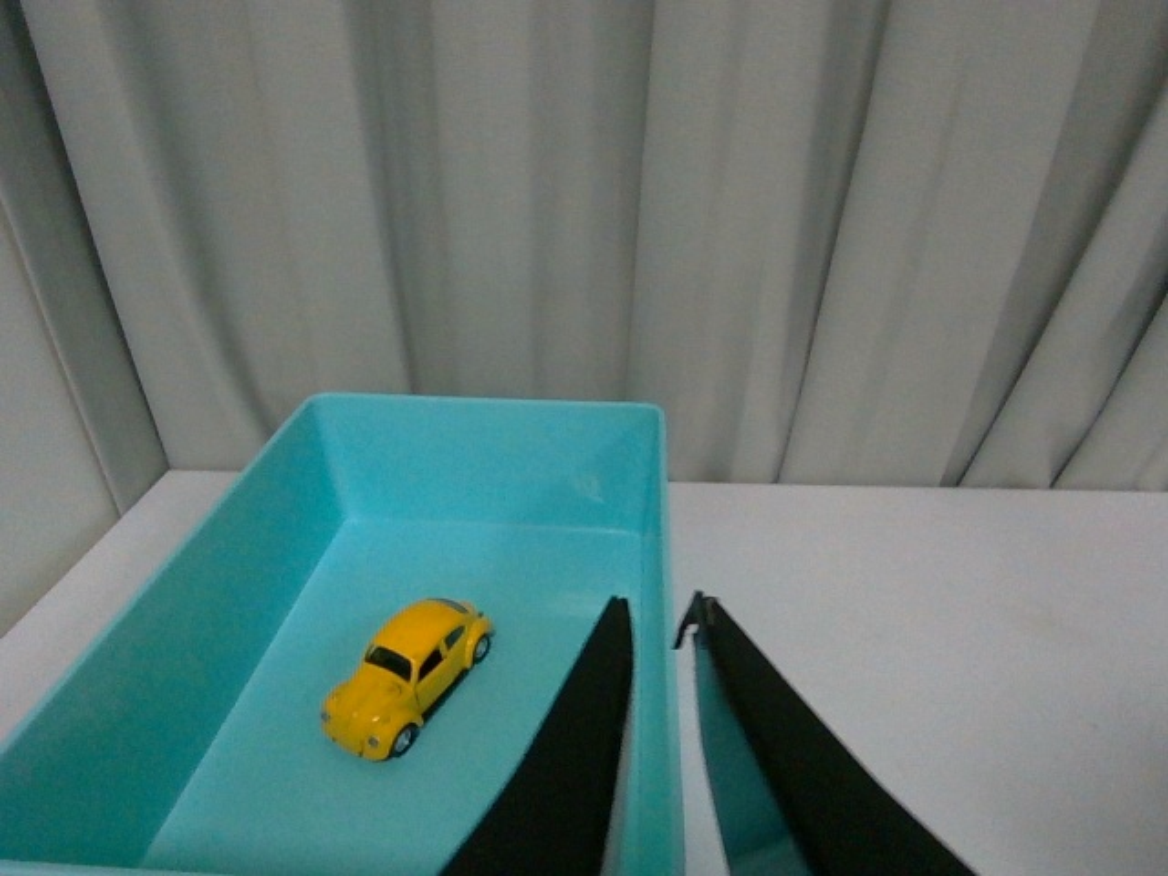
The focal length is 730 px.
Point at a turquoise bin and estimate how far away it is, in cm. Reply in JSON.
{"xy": [179, 756], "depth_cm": 34.8}
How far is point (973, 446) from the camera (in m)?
0.570
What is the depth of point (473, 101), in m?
0.429
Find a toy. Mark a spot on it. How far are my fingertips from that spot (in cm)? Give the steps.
Where the fingertips would meet: at (647, 602), depth ~ 10.2 cm
Toy: at (431, 643), depth ~ 38.0 cm
Ahead = object depth - fingertip depth = 38.0 - 10.2 = 27.8 cm
Right of the fingertips ~ -8.8 cm
Down from the fingertips ~ 8.0 cm
Straight-line distance = sqrt(ahead**2 + right**2 + down**2) = sqrt(27.8**2 + (-8.8)**2 + 8.0**2) = 30.2 cm
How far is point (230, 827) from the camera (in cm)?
33.7
